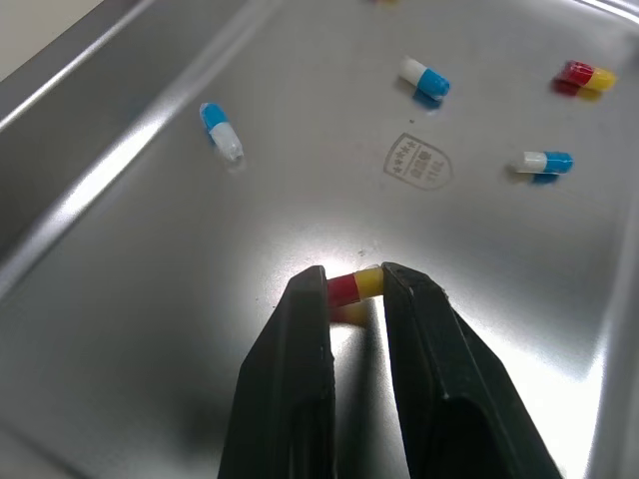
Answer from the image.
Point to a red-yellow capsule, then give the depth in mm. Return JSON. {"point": [352, 285], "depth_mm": 103}
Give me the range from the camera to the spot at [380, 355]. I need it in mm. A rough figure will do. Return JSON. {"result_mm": 108}
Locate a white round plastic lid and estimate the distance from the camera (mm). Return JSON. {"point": null, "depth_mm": null}
